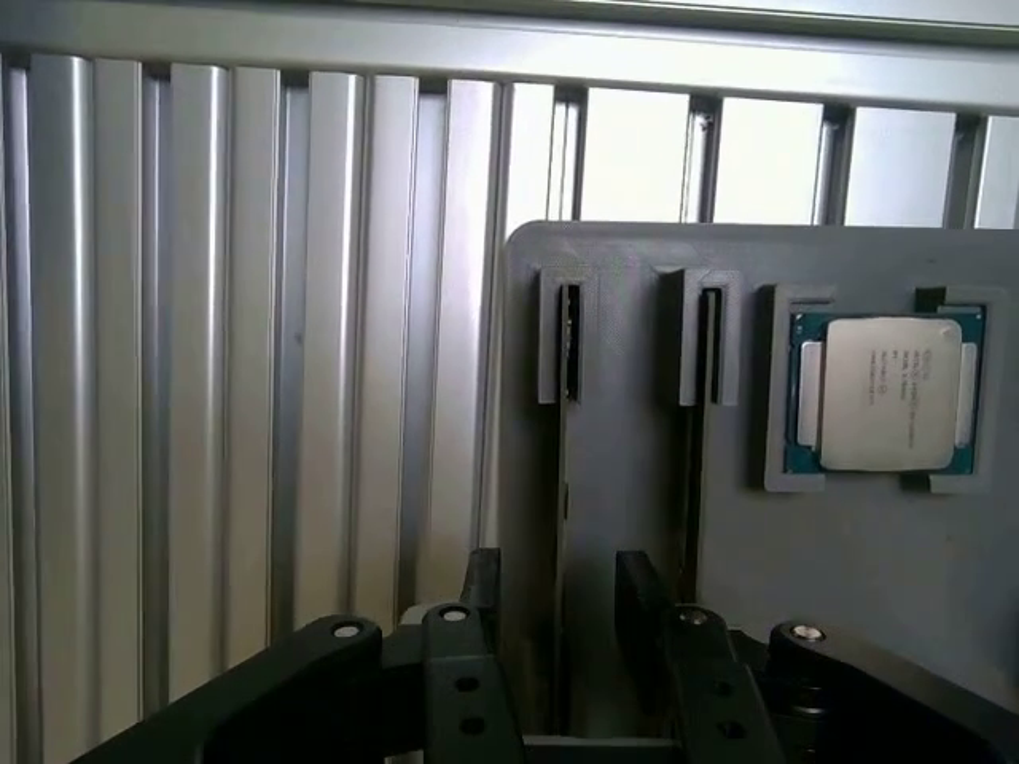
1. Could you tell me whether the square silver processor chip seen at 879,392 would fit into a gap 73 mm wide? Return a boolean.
True
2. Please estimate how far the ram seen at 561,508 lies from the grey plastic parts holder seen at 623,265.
Approx. 72 mm.
